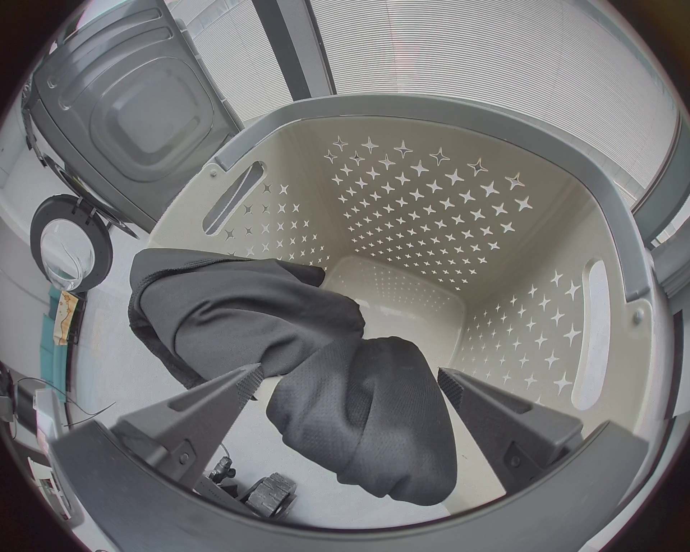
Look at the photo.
Tell me the distance between the camera and the point at x=507, y=293.
about 8.4 in
Could you estimate how far the point at x=433, y=148 is from the camera?
about 6.4 in
Tell me: the point at x=182, y=368 or the basket wall at x=431, y=187, which is nearer the camera?
the point at x=182, y=368
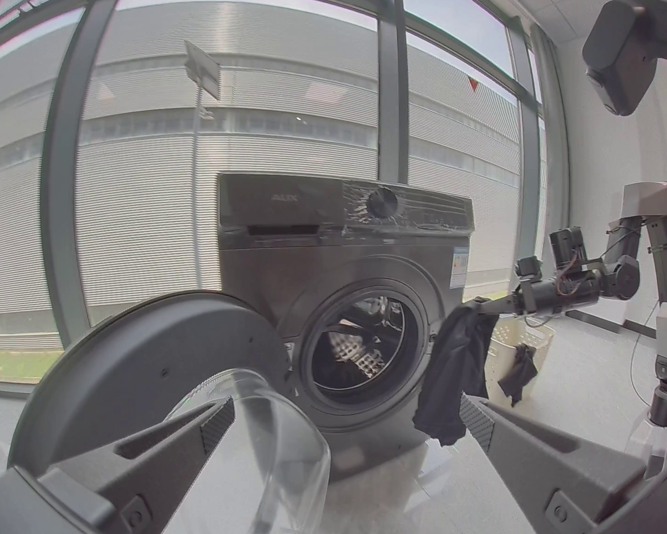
Tell me the distance between the camera and the dark cloth at x=518, y=373.
about 27.2 in
Could you estimate how far the point at x=416, y=105 is from the camera?
about 45.9 in
Tell me: the point at x=372, y=410 or the point at x=353, y=228, which is nearer the camera?
the point at x=353, y=228
